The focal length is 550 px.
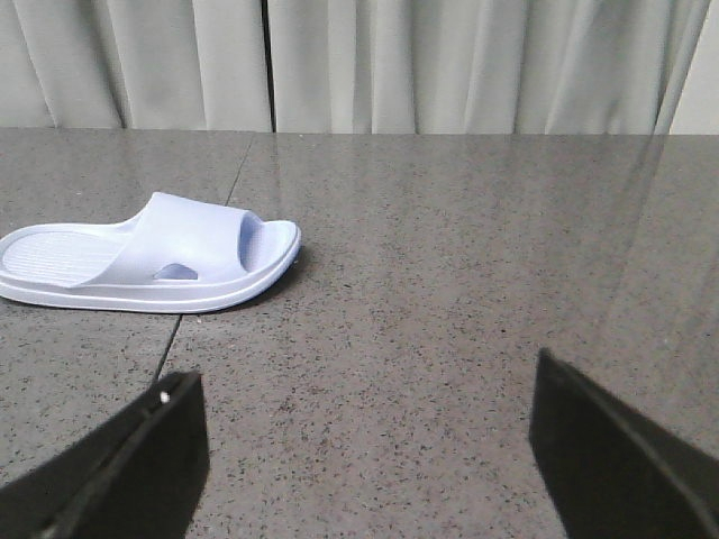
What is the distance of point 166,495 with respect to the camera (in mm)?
96

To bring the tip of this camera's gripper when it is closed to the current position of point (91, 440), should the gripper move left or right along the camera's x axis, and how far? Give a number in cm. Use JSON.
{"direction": "left", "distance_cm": 4.4}

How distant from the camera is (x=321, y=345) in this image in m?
0.388

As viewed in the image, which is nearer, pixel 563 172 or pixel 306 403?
pixel 306 403

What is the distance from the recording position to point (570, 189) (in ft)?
2.012

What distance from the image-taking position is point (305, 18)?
0.678 meters

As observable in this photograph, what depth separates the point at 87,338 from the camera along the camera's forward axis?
39.0 centimetres

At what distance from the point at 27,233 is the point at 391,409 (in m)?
0.329

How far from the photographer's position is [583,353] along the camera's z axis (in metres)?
0.386

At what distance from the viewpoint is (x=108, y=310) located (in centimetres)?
41.6

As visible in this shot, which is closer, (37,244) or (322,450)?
(322,450)

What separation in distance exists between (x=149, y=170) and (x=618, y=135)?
0.610 m

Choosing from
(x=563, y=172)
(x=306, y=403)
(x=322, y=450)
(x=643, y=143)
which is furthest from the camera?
(x=643, y=143)

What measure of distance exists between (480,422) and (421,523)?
0.077 meters

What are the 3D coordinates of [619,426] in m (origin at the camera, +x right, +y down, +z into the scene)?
(0.040, 0.026, 0.085)

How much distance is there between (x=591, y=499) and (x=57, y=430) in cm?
31.9

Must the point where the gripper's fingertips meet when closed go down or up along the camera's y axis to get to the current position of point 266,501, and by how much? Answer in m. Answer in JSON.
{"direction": "down", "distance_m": 0.094}

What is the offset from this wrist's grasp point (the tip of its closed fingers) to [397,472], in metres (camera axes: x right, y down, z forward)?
(0.019, 0.085, 0.186)

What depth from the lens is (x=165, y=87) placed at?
72.7cm

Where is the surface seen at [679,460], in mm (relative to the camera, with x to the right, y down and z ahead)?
(44, 28, 76)

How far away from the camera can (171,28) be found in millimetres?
692

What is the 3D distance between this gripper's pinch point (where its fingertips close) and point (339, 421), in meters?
0.225

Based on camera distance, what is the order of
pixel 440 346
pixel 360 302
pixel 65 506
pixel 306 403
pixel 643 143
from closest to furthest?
pixel 65 506, pixel 306 403, pixel 440 346, pixel 360 302, pixel 643 143

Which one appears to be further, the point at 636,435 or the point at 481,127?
the point at 481,127

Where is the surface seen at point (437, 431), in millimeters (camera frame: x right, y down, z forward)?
(48, 103, 326)

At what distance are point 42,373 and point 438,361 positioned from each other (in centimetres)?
26.0

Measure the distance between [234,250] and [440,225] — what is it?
21.2 cm
